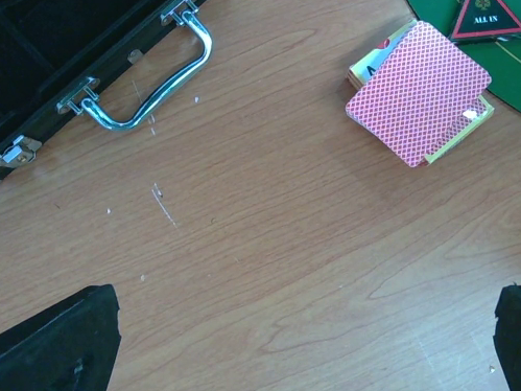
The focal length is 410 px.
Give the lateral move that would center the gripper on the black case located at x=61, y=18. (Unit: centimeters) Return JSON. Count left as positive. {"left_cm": 18.5}
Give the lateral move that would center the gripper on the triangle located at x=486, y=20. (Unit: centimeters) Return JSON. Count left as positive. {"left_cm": -14.0}
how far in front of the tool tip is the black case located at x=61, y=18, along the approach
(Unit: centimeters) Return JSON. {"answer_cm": 24.8}
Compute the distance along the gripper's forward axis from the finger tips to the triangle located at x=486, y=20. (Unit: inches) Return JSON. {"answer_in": 10.4}
